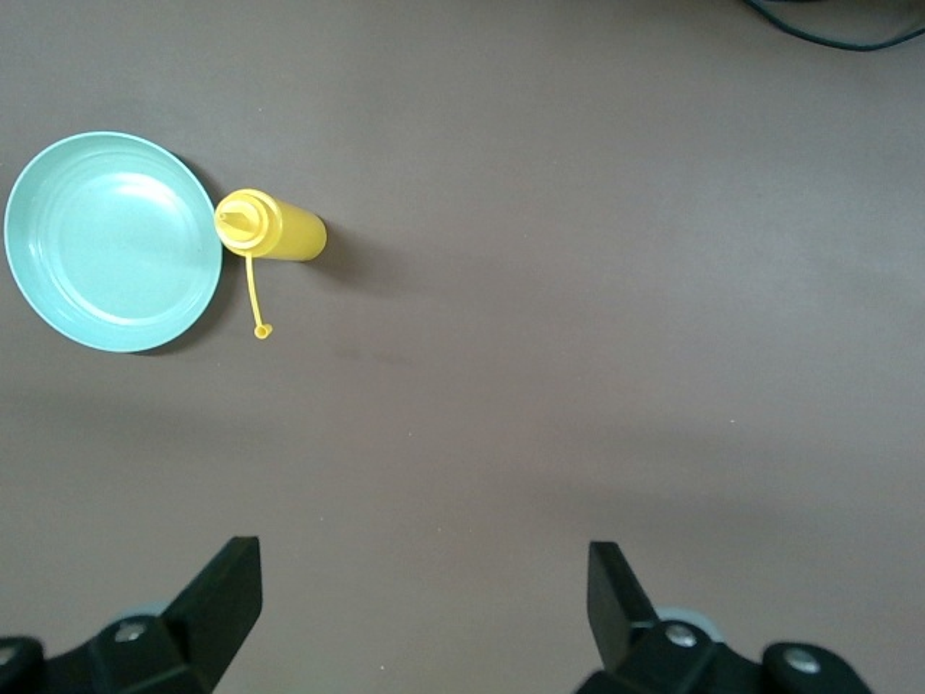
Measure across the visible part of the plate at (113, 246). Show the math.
Physical size ≈ 19.8 cm
Opposite edges: (112, 133), (112, 350)
Apparent size = 350 - 133 = 217 px
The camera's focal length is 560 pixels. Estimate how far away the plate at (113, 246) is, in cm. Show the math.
Depth = focal length · physical size / apparent size = 560 · 19.8 / 217 = 51.1 cm
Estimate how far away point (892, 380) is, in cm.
53.9
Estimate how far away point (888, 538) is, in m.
0.561
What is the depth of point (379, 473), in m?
0.559
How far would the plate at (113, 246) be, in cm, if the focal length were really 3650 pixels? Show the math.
Depth = focal length · physical size / apparent size = 3650 · 19.8 / 217 = 333.0 cm
